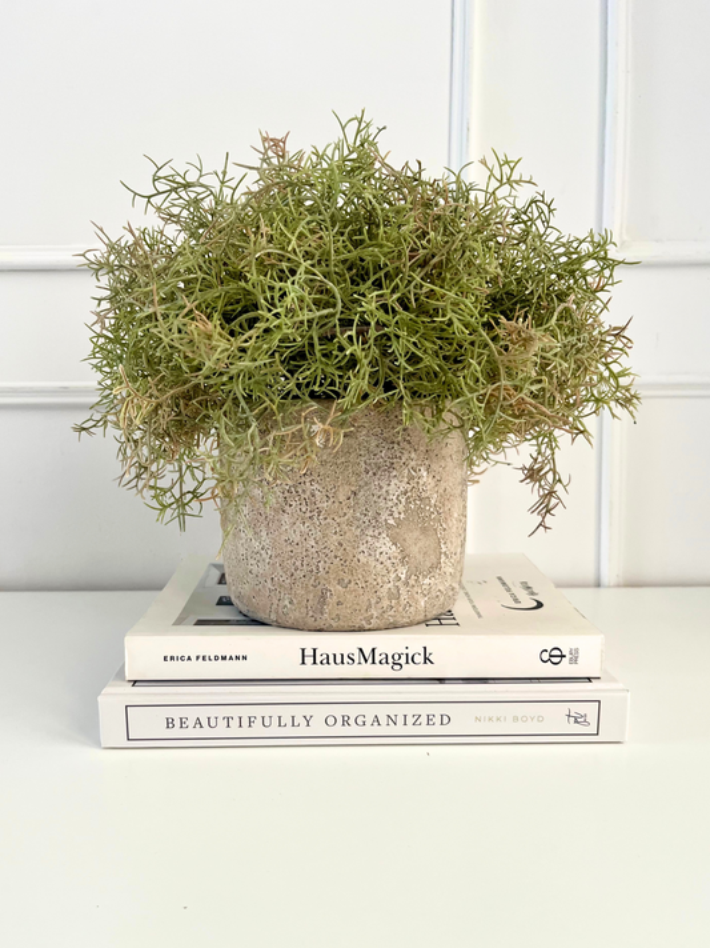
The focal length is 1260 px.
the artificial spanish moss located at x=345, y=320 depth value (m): 0.544
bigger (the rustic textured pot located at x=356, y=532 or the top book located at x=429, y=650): top book
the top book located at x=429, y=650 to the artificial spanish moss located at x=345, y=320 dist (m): 0.156
